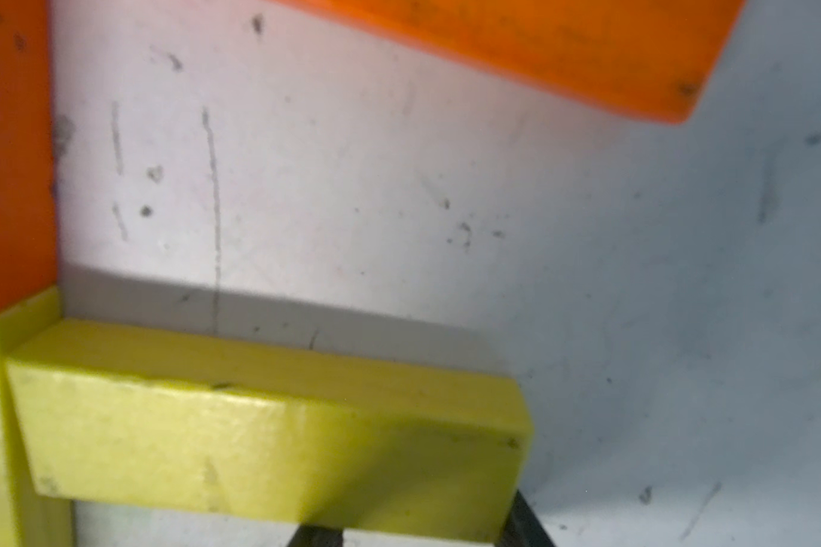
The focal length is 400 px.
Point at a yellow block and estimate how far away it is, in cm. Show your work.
Position in the image: (171, 419)
Opposite edges: (15, 402), (522, 461)
Size in the image = sqrt((522 - 15)^2 + (461 - 402)^2) = 510 px
Physical size: about 8.8 cm
Distance from the camera = focal length * physical size / size in the image = 400 * 8.8 / 510 = 6.9 cm
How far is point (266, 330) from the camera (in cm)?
7.9
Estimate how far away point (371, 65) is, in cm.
6.3
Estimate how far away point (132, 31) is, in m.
0.061
